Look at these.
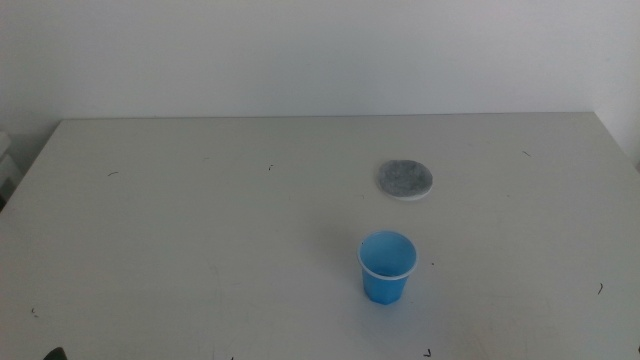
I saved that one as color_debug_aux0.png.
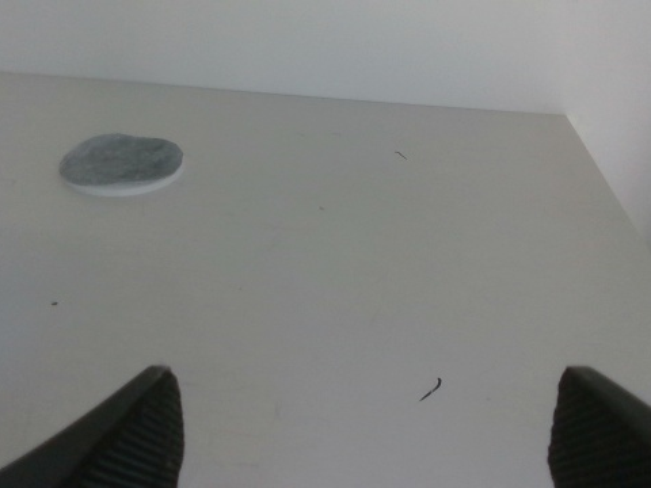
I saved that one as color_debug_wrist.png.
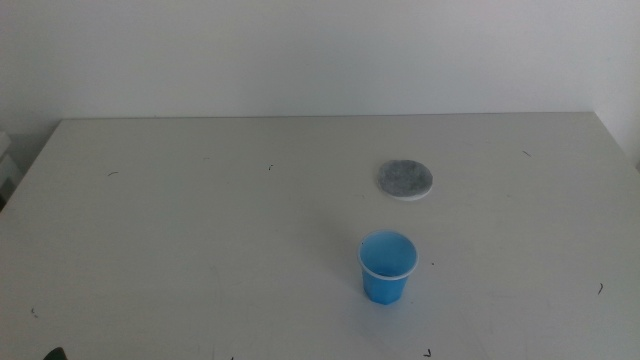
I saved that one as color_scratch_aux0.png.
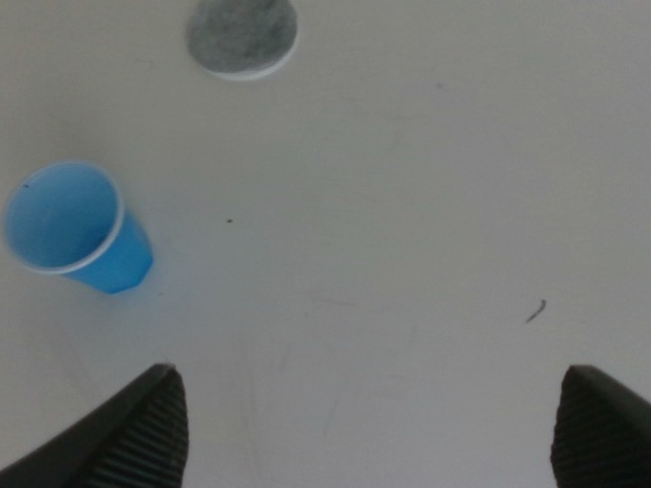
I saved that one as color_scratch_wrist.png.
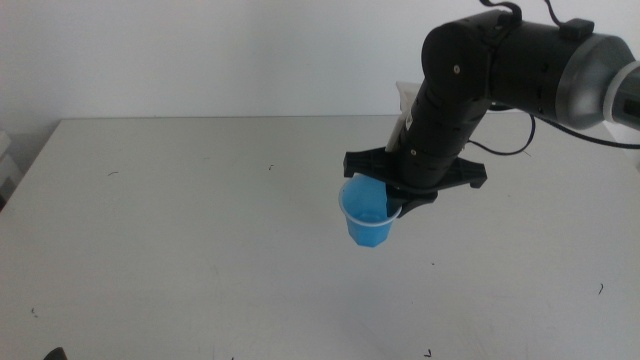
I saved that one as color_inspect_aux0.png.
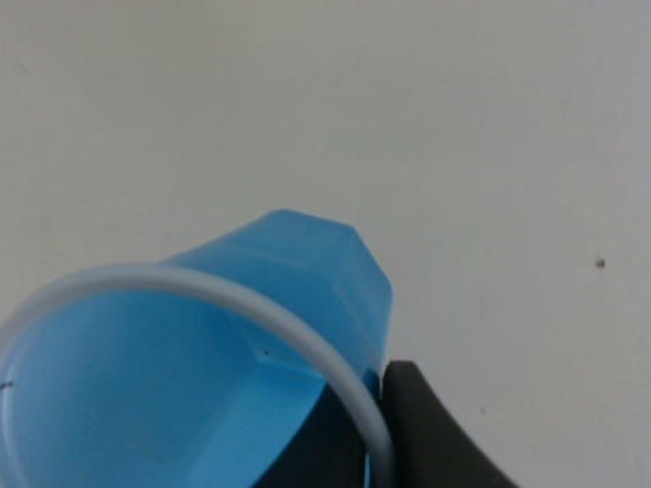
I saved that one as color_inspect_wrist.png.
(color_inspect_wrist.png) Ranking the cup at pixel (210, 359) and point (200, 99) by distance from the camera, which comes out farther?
point (200, 99)

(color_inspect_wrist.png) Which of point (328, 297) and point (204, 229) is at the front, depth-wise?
point (328, 297)

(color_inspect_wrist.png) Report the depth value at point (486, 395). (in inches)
8.8

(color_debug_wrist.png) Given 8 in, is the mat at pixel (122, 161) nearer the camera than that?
Nope

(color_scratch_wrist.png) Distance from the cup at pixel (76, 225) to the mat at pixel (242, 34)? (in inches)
7.8

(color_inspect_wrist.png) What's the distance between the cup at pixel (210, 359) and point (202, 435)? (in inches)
0.7

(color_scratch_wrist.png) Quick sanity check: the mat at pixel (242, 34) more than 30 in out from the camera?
Nope

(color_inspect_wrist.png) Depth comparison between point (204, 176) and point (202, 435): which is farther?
point (204, 176)

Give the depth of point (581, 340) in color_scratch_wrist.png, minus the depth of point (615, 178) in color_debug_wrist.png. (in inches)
-11.1

